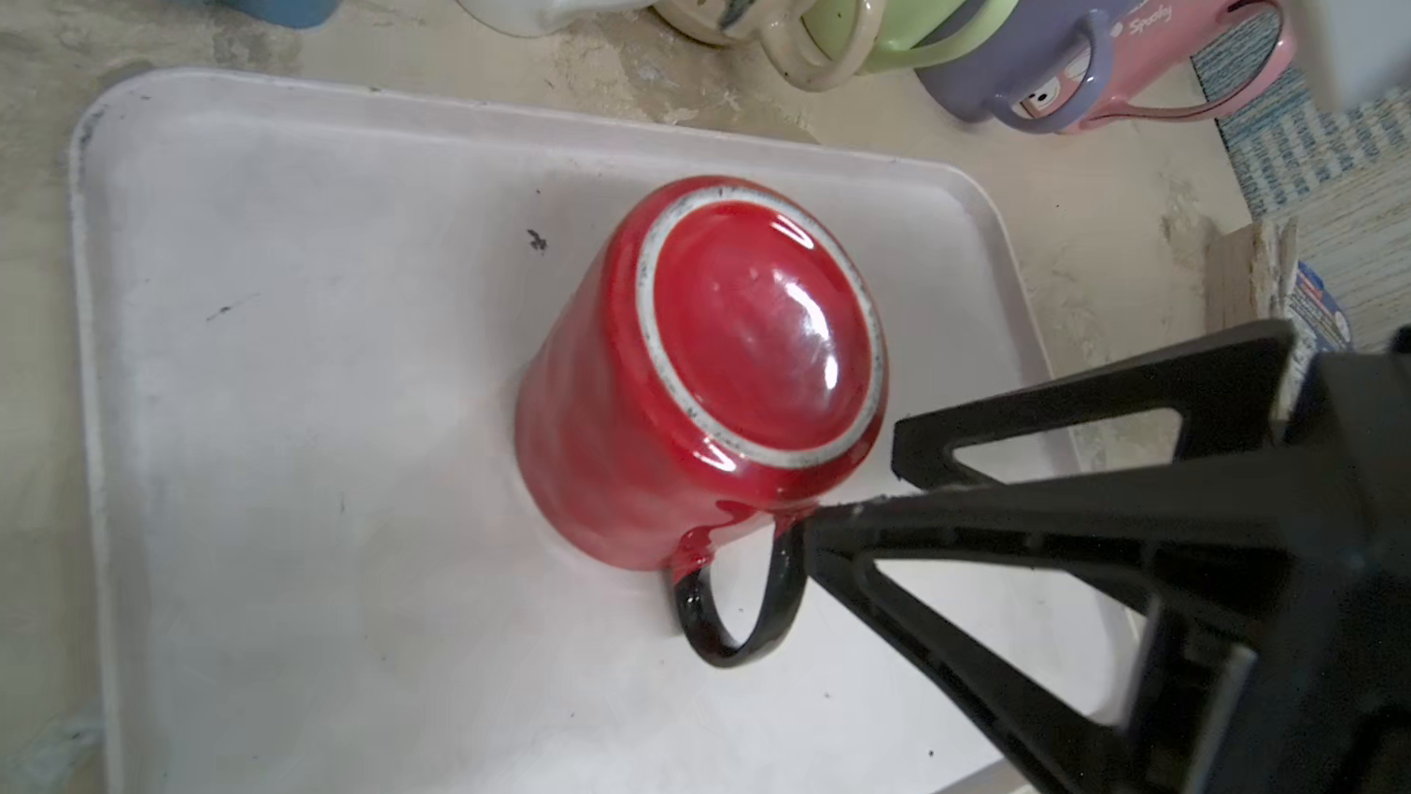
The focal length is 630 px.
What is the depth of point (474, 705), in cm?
17.6
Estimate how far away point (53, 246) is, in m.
0.158
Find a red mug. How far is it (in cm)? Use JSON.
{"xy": [703, 389], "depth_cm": 13.5}
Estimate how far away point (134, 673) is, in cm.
14.7
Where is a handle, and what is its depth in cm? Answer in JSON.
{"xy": [809, 70], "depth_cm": 26.3}
